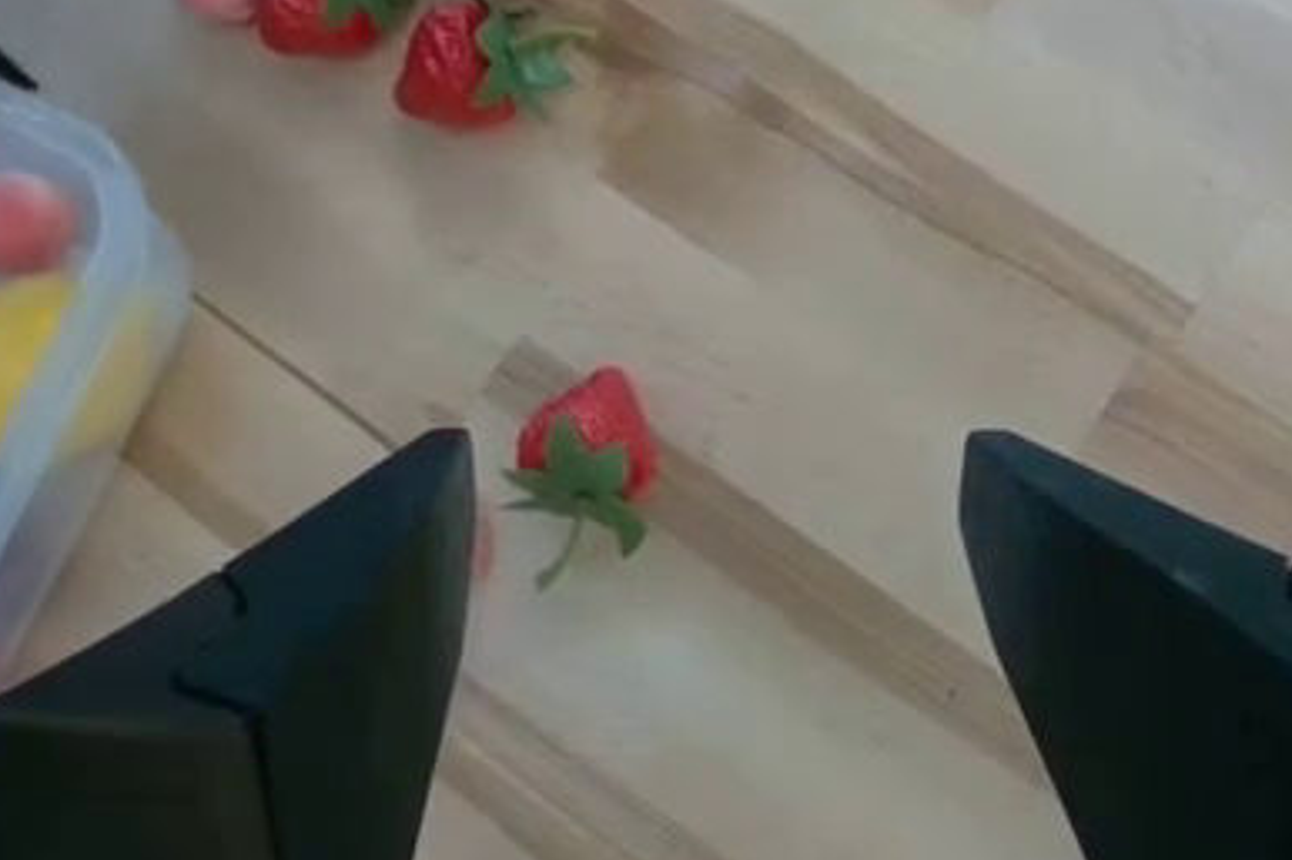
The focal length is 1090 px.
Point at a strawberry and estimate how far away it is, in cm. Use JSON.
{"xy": [587, 443], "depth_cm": 24.0}
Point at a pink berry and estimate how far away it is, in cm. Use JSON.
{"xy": [15, 209], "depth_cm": 27.7}
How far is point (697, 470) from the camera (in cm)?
26.9
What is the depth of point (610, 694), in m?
0.262
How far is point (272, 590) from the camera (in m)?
0.070
